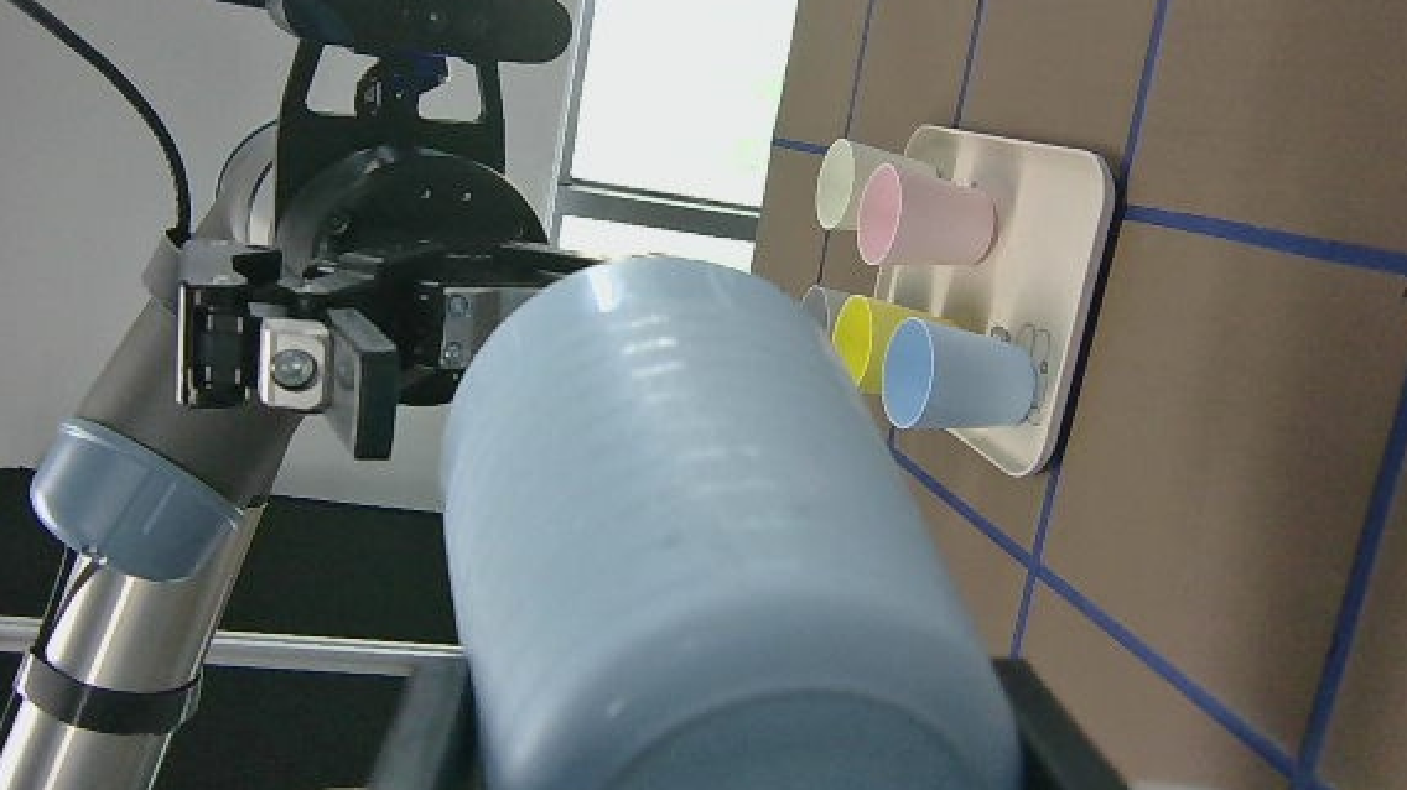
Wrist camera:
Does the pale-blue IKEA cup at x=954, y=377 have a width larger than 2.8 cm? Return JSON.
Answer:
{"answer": true}
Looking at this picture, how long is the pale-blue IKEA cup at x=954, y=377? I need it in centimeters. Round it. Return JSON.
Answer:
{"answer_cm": 10}
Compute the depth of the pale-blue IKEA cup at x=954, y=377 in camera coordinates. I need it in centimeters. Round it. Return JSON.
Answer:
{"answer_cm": 75}
